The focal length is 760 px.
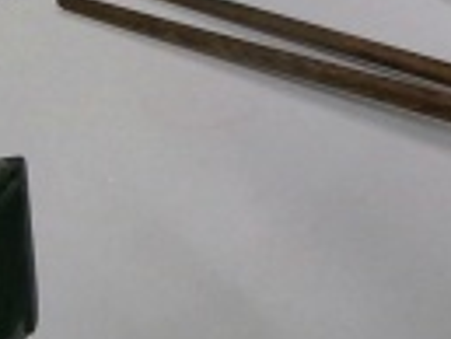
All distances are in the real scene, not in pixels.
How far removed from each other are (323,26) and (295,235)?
70 mm

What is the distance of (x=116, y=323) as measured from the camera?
0.527 ft

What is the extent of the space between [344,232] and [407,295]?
0.066ft

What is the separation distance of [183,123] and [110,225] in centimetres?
3.3

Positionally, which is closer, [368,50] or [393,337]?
[393,337]

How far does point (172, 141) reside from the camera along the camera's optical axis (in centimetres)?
18.9

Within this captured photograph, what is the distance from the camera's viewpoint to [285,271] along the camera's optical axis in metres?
0.162

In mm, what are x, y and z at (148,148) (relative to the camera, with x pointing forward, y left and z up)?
(190, 18, 5)

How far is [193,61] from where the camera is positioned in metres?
0.207

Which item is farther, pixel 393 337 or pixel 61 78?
pixel 61 78

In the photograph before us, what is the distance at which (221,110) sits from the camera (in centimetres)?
19.4

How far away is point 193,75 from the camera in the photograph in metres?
0.203

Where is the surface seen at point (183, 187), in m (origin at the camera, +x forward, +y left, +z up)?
(0.180, 0.009, -0.004)

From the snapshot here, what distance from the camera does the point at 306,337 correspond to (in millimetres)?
152

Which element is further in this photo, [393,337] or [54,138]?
[54,138]

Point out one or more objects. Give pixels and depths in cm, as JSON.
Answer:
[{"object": "brown chopsticks", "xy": [417, 78], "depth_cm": 19.1}]

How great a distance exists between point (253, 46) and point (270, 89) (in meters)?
0.014

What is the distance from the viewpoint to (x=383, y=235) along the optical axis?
163 millimetres
